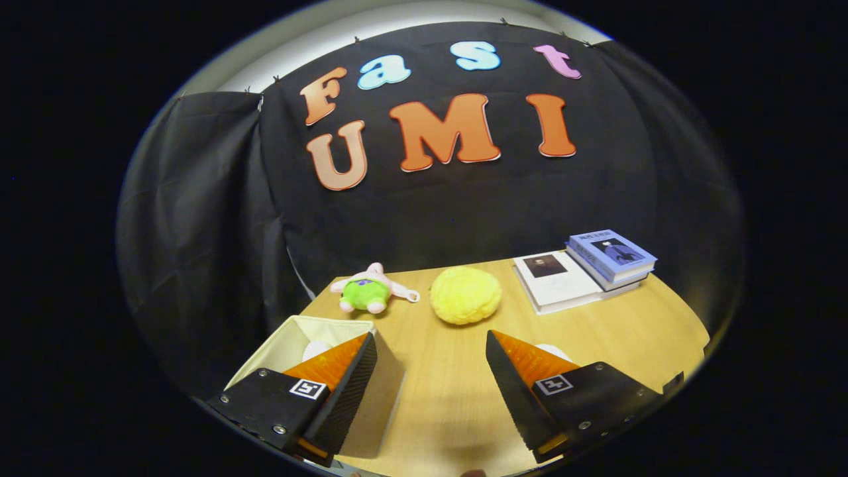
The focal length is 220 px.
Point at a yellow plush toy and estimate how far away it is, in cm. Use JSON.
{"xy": [466, 287], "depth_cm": 44.0}
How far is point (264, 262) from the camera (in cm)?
85.4
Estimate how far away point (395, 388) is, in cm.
30.0
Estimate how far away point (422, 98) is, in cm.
62.4
